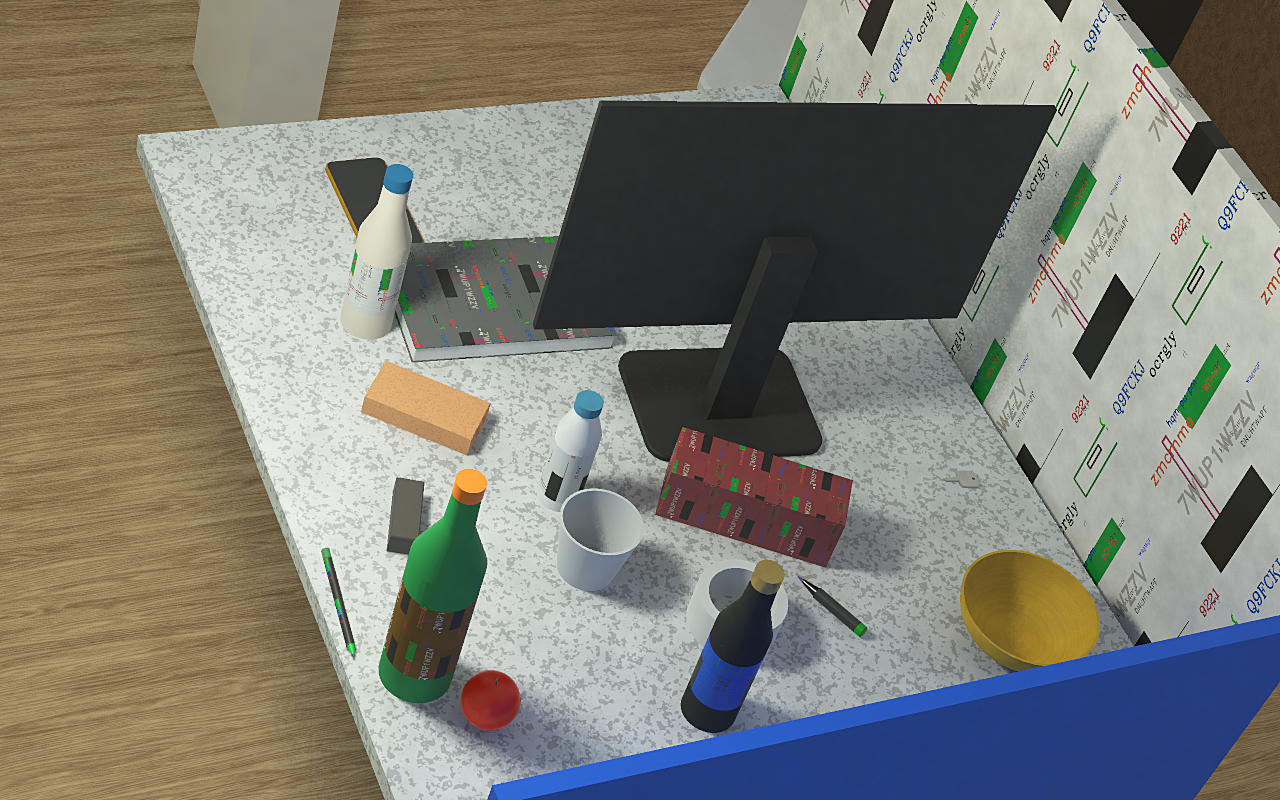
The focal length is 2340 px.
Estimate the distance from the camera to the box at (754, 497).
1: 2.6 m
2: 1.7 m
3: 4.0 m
1
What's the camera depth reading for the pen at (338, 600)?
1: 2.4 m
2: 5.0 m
1
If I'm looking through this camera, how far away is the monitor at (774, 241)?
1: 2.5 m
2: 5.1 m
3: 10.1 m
1
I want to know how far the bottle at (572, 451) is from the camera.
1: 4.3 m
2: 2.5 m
2
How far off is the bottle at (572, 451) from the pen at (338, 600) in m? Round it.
0.3 m
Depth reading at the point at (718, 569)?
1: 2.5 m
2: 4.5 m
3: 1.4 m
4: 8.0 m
1
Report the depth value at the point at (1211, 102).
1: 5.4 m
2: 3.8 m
2
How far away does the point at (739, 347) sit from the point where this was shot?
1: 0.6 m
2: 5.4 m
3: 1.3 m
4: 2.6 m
4
